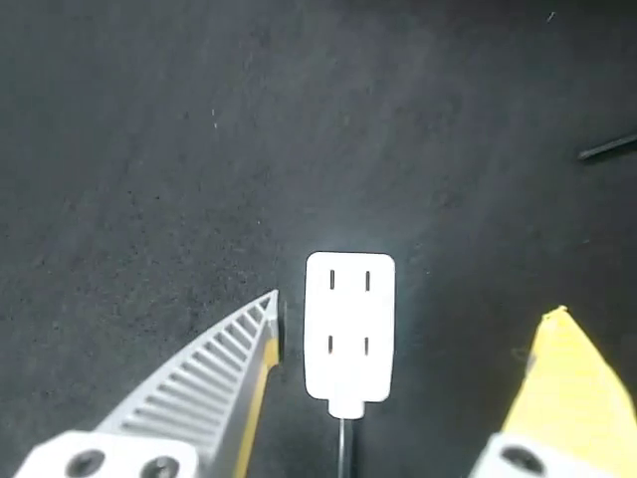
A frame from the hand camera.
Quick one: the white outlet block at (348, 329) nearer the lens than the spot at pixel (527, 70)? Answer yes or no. yes
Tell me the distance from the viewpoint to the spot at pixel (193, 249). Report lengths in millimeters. It's 169 millimeters away.
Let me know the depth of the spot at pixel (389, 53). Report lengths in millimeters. Its depth is about 172 millimeters.
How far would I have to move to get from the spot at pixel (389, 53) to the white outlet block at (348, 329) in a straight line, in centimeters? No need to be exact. About 10 centimeters apart.
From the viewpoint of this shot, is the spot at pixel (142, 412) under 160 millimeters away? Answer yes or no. yes
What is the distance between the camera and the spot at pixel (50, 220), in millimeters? Around 173 millimeters.
